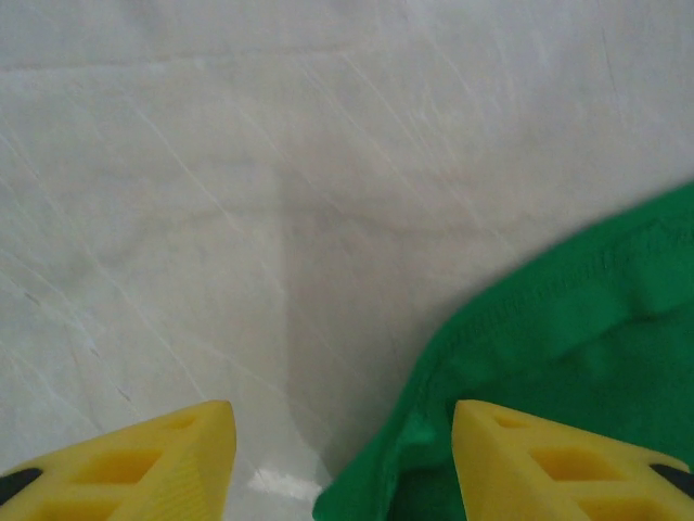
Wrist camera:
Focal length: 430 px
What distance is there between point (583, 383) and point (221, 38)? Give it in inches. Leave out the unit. 5.5
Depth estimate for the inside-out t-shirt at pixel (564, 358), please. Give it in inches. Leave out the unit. 4.7
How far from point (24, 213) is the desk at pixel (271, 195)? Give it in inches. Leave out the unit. 2.8
